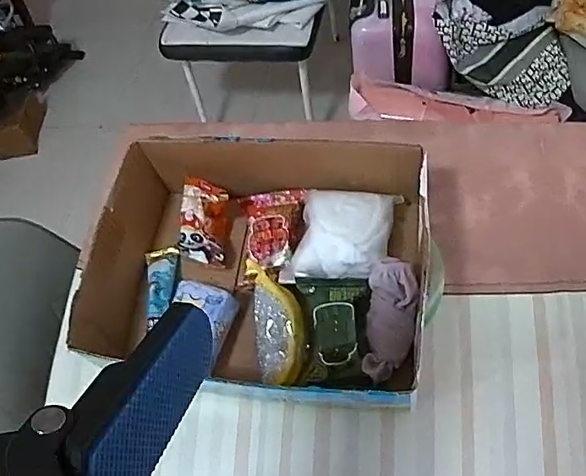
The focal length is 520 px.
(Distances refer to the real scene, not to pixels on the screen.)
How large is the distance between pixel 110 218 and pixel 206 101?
1.223m

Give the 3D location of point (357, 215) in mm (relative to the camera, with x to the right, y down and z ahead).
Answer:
(63, -23, 515)

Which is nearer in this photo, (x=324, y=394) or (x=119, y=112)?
(x=324, y=394)

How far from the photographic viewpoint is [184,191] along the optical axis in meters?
0.581

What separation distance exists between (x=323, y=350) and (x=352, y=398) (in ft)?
0.198

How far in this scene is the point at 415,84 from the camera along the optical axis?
1143 millimetres

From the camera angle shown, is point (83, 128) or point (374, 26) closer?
point (374, 26)

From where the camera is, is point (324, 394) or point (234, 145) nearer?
point (324, 394)

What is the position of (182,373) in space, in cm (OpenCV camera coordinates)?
(-2.5, 2.9, 10.8)

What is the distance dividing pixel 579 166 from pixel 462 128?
155 mm

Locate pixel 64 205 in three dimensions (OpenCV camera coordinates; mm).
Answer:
(-755, -79, 1599)

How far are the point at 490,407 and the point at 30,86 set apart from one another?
191.1 cm

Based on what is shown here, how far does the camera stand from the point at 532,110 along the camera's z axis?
1.029 m

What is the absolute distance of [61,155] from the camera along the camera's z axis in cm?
170.6

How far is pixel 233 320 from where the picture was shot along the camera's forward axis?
53.6cm

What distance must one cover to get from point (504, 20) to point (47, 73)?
1677 mm

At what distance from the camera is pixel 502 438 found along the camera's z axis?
445 mm

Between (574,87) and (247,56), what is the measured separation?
0.762 m

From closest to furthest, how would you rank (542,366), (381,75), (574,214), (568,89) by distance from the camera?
(542,366) → (574,214) → (568,89) → (381,75)

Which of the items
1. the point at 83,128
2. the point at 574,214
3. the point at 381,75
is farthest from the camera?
the point at 83,128

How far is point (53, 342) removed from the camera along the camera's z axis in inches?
24.50

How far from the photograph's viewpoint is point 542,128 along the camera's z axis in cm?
59.4

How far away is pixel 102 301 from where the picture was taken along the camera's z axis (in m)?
0.520
